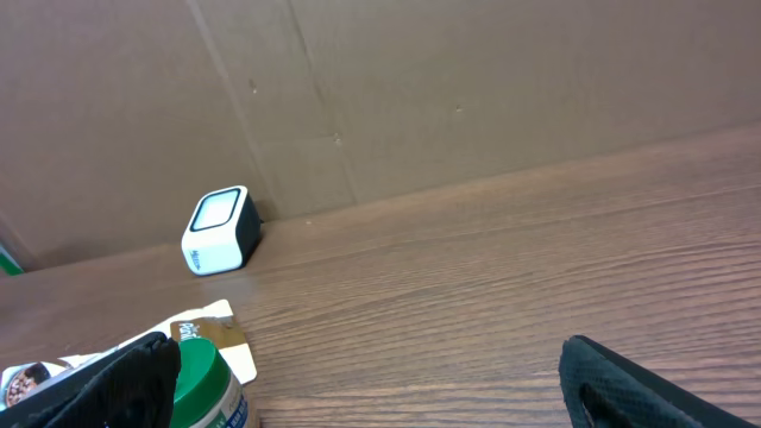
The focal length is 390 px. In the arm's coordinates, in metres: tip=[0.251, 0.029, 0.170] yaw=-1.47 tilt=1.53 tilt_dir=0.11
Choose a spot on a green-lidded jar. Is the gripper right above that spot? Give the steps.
Green-lidded jar: at (209, 398)
Where the gripper would land: below the picture
Error right in the picture ≈ -0.149 m
Error up in the picture ≈ 0.101 m
Picture right, in the arm's axes = (cos(yaw), sin(yaw)) = (cos(-1.47), sin(-1.47)) = (0.101, -0.995)
Picture up, in the arm's axes = (-sin(yaw), cos(yaw)) = (0.995, 0.101)
Move = error right × picture right + error up × picture up = -0.149 × (0.101, -0.995) + 0.101 × (0.995, 0.101) = (0.085, 0.158) m
New position = tip + move = (0.251, 0.029) + (0.085, 0.158) = (0.336, 0.187) m
Length of the move = √(0.085² + 0.158²) = 0.179 m
Lined up (within 0.02 m)? 0.179 ≥ 0.02, so no
